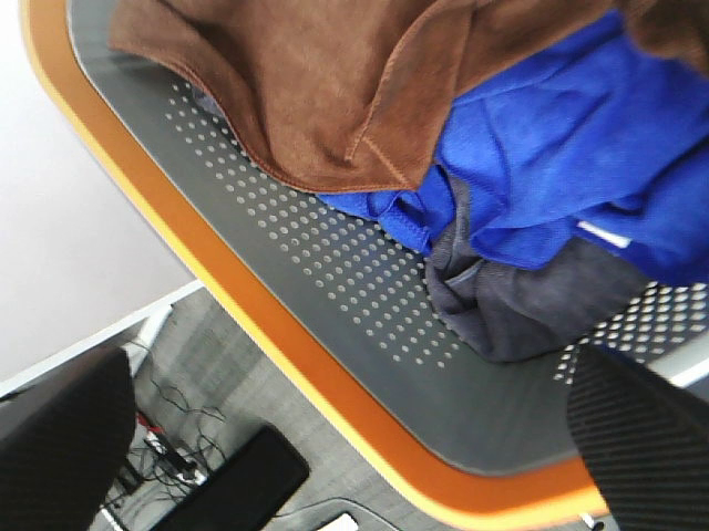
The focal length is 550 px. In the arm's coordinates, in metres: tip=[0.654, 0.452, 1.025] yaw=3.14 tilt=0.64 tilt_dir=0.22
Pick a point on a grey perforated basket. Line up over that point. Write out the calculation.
Grey perforated basket: at (334, 278)
Spot straight below the gripper: (596, 148)
Gap right in the image ≈ -0.116 m
Gap up in the image ≈ -0.090 m
Image right, in the arm's axes = (cos(yaw), sin(yaw)) = (cos(3.14), sin(3.14)) = (-1.000, 0.002)
Image up, in the arm's axes = (-sin(yaw), cos(yaw)) = (-0.002, -1.000)
Move = gap right · image right + gap up · image up = -0.116 · (-1.000, 0.002) + (-0.090) · (-0.002, -1.000) = (0.116, 0.090) m
Target = tip + move = (0.654, 0.452) + (0.116, 0.090) = (0.770, 0.542) m
Length of the move = √(0.116² + 0.090²) = 0.147 m
Already lined up (within 0.02 m)? 0.147 ≥ 0.02, so no
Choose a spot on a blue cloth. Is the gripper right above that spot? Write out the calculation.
Blue cloth: at (554, 155)
Spot straight below the gripper: (596, 148)
Gap right in the image ≈ -0.019 m
Gap up in the image ≈ -0.007 m
Image right, in the arm's axes = (cos(yaw), sin(yaw)) = (cos(3.14), sin(3.14)) = (-1.000, 0.002)
Image up, in the arm's axes = (-sin(yaw), cos(yaw)) = (-0.002, -1.000)
Move = gap right · image right + gap up · image up = -0.019 · (-1.000, 0.002) + (-0.007) · (-0.002, -1.000) = (0.019, 0.007) m
Target = tip + move = (0.654, 0.452) + (0.019, 0.007) = (0.673, 0.459) m
Length of the move = √(0.019² + 0.007²) = 0.02025 m
Lined up (within 0.02 m)? 0.02025 ≥ 0.02, so no
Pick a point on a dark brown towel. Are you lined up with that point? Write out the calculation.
Dark brown towel: at (334, 90)
Spot straight below the gripper: (596, 148)
Gap right in the image ≈ -0.140 m
Gap up in the image ≈ 0.013 m
Image right, in the arm's axes = (cos(yaw), sin(yaw)) = (cos(3.14), sin(3.14)) = (-1.000, 0.002)
Image up, in the arm's axes = (-sin(yaw), cos(yaw)) = (-0.002, -1.000)
Move = gap right · image right + gap up · image up = -0.140 · (-1.000, 0.002) + 0.013 · (-0.002, -1.000) = (0.140, -0.013) m
Target = tip + move = (0.654, 0.452) + (0.140, -0.013) = (0.794, 0.439) m
Length of the move = √(0.140² + (-0.013)²) = 0.141 m
Lined up (within 0.02 m)? 0.141 ≥ 0.02, so no
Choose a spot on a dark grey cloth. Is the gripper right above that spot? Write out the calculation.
Dark grey cloth: at (521, 311)
Spot straight below the gripper: (596, 148)
Gap right in the image ≈ -0.018 m
Gap up in the image ≈ -0.103 m
Image right, in the arm's axes = (cos(yaw), sin(yaw)) = (cos(3.14), sin(3.14)) = (-1.000, 0.002)
Image up, in the arm's axes = (-sin(yaw), cos(yaw)) = (-0.002, -1.000)
Move = gap right · image right + gap up · image up = -0.018 · (-1.000, 0.002) + (-0.103) · (-0.002, -1.000) = (0.018, 0.103) m
Target = tip + move = (0.654, 0.452) + (0.018, 0.103) = (0.672, 0.555) m
Length of the move = √(0.018² + 0.103²) = 0.105 m
Lined up (within 0.02 m)? 0.105 ≥ 0.02, so no
